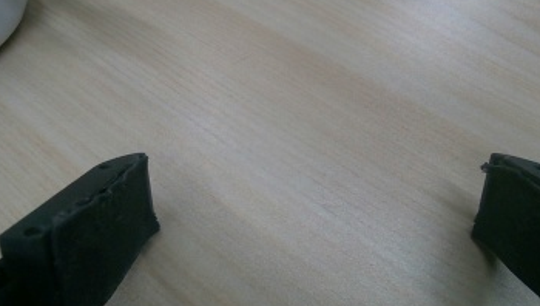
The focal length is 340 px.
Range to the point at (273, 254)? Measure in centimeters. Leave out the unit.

9.5

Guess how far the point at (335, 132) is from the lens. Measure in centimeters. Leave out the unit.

11.0

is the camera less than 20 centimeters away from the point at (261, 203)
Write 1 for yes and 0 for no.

1

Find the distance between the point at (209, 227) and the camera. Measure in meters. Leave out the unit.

0.098

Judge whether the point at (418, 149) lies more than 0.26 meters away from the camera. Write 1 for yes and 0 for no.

0

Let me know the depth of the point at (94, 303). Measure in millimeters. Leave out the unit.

65

